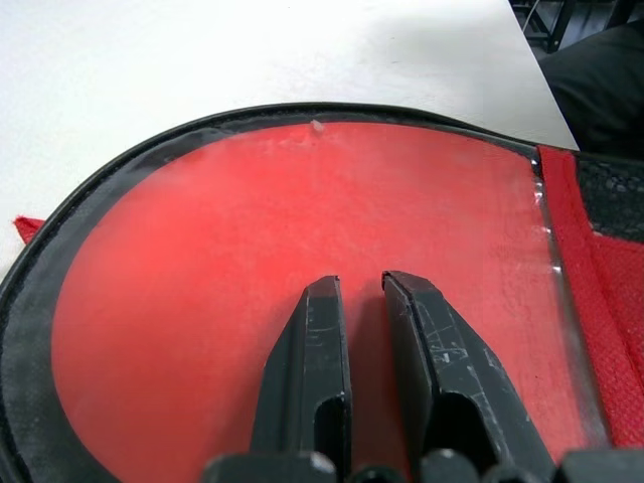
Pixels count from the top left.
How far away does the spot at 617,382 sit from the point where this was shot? About 9.2 centimetres from the camera.
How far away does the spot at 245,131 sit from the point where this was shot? About 15.1 centimetres from the camera.
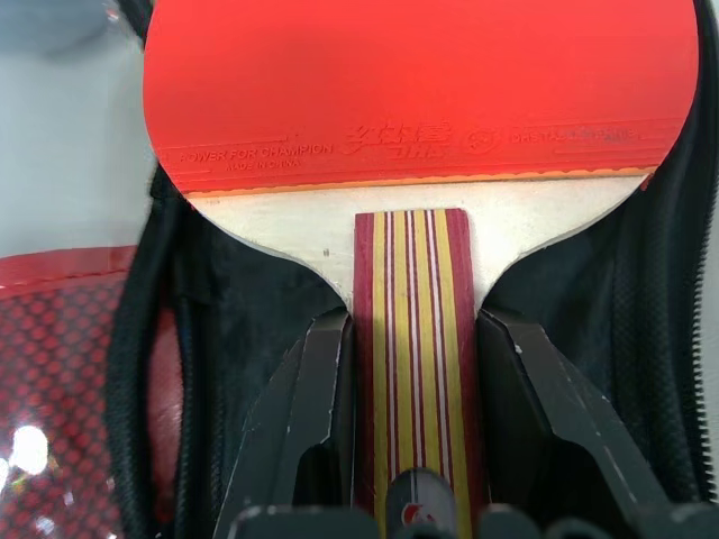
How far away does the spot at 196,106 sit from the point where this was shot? About 11.1 centimetres from the camera.
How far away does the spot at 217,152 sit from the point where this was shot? About 10.8 centimetres from the camera.
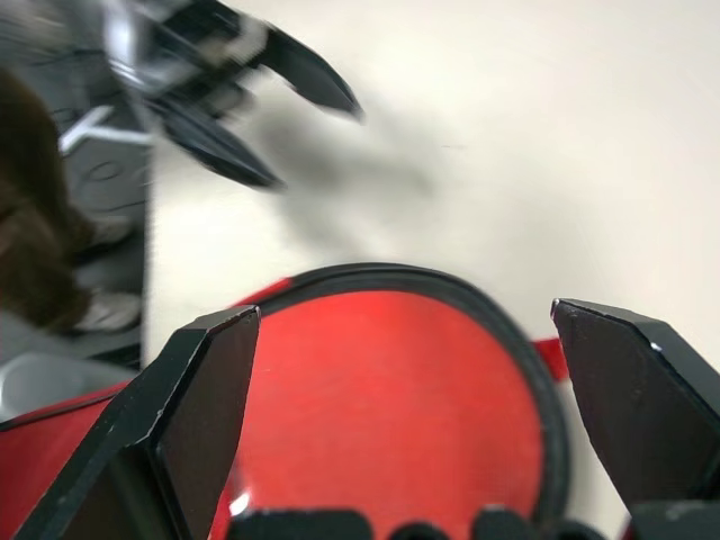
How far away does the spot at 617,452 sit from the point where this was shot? About 7.8 centimetres from the camera.
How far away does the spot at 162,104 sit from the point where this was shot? About 23.8 centimetres from the camera.
